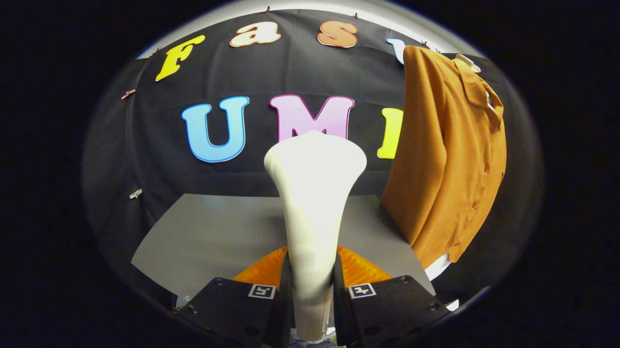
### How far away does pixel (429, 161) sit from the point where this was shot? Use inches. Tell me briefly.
Somewhere near 6.5 inches.

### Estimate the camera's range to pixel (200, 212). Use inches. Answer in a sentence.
Its depth is about 10.8 inches.

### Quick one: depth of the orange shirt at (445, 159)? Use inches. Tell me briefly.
Depth: 5.9 inches.

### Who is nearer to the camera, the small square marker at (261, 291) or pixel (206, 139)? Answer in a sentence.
The small square marker at (261, 291) is nearer.

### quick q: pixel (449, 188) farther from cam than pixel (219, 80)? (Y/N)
N

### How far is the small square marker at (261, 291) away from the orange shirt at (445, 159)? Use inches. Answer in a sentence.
That's roughly 9.4 inches.

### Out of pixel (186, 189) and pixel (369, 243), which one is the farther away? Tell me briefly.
Pixel (186, 189), by depth.

